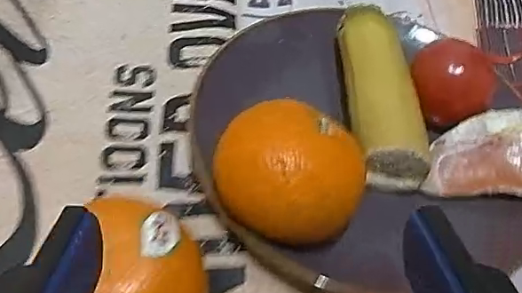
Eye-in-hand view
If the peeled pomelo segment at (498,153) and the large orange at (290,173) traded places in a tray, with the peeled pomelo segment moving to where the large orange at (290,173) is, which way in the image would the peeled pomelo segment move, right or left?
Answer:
Left
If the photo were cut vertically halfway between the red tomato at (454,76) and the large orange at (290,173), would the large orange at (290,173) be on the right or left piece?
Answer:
Left
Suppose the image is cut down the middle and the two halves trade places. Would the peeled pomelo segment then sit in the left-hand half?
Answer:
Yes
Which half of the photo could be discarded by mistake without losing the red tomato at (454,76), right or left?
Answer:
Left
